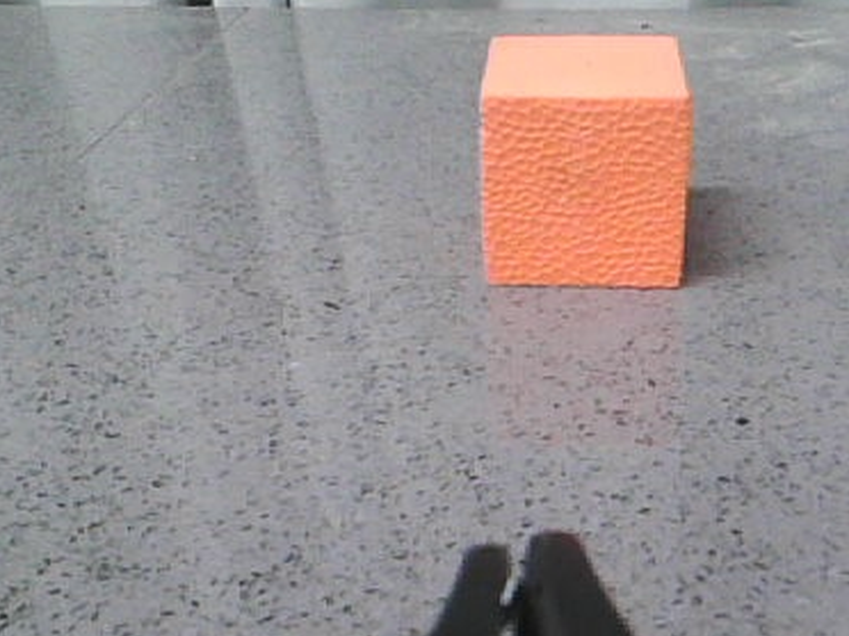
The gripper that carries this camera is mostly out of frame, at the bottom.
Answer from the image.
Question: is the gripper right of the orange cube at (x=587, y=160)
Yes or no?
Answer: No

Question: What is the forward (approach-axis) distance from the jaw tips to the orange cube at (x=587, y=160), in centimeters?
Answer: Approx. 21.6 cm

